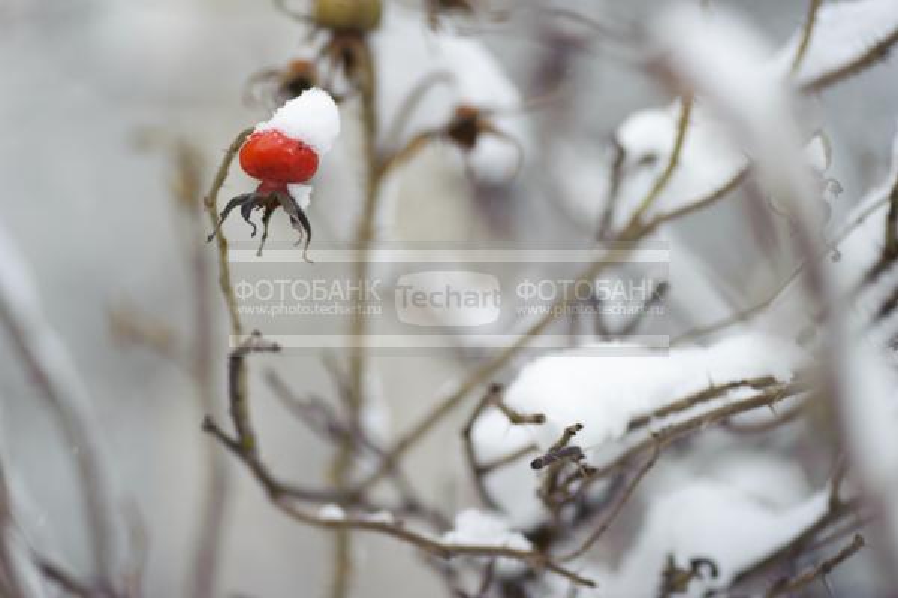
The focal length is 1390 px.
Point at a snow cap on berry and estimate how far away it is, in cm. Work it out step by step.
Position in the image: (307, 120)
Opposite edges: (259, 123), (338, 121)
Size in the image = √((338 - 259)² + (123 - 121)²) = 79 px
True size ≈ 1.7 cm
Distance from the camera = focal length × true size / size in the image = 1390 × 1.7 / 79 = 29.9 cm
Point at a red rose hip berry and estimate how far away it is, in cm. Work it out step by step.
Position in the image: (277, 157)
Opposite edges: (240, 150), (316, 166)
Size in the image = √((316 - 240)² + (166 - 150)²) = 78 px
True size ≈ 1.7 cm
Distance from the camera = focal length × true size / size in the image = 1390 × 1.7 / 78 = 30.3 cm
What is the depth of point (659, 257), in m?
0.422
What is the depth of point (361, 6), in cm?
36.5
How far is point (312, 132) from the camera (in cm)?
29.6
